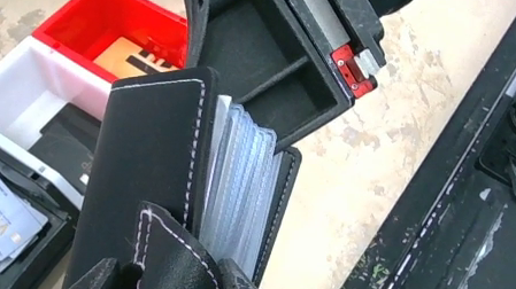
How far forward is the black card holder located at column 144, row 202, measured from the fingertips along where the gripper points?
1.4 cm
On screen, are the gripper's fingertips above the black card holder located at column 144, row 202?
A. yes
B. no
B
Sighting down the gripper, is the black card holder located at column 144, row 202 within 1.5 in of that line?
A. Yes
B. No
A
